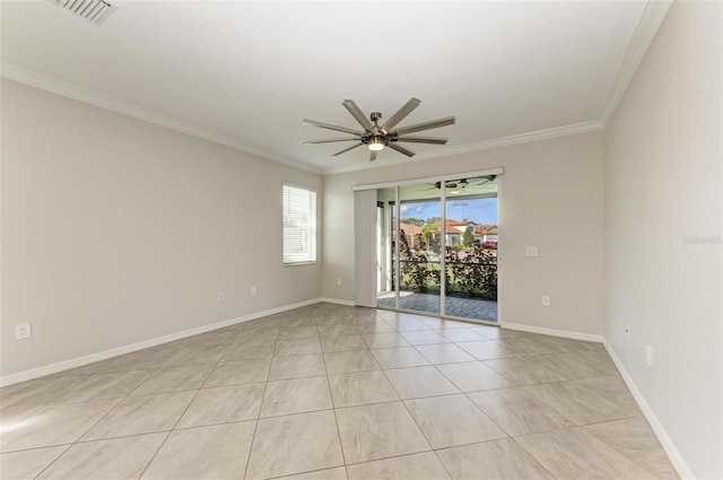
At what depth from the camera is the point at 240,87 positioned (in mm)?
2789

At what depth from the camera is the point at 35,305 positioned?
264 centimetres

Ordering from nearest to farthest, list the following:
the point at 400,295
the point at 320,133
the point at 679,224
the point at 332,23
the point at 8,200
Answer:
the point at 679,224, the point at 332,23, the point at 8,200, the point at 320,133, the point at 400,295

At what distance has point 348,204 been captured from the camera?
18.5ft

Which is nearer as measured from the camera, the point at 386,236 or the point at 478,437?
the point at 478,437

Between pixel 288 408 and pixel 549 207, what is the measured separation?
3.88 m

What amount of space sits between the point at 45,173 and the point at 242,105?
1.88 metres

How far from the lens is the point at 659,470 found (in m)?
1.56

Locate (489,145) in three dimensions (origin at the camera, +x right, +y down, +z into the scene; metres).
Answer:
(1.87, -1.38, 4.28)

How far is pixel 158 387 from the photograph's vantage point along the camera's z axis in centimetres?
247

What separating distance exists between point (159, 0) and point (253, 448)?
2779 millimetres

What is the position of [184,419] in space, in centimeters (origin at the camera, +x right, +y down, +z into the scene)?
(-122, 124, 203)

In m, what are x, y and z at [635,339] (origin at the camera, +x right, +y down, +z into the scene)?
(2.17, 0.79, 2.33)

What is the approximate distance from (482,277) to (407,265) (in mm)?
1280

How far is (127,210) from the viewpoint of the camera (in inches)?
127

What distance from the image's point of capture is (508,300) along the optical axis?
4184mm

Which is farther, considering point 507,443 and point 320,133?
point 320,133

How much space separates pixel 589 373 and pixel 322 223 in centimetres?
463

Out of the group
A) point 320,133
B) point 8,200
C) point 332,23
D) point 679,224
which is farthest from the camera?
point 320,133

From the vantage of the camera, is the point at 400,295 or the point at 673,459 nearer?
the point at 673,459

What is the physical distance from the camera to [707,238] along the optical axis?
134 centimetres

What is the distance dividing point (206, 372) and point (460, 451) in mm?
2303

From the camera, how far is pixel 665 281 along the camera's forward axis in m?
1.76
